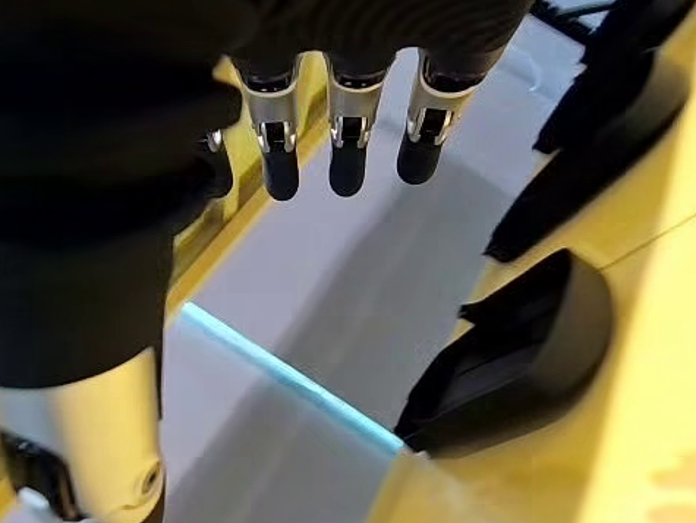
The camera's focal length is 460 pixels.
is point column 372, row 28 nearer to camera compared to point column 94, row 270
Write 1 for yes and 0 for no.
0
is point column 431, row 119 nearer to camera compared to point column 299, row 391
Write 1 for yes and 0 for no.
1
is point column 282, row 282 nearer to camera compared to point column 161, row 475
Write 1 for yes and 0 for no.
0
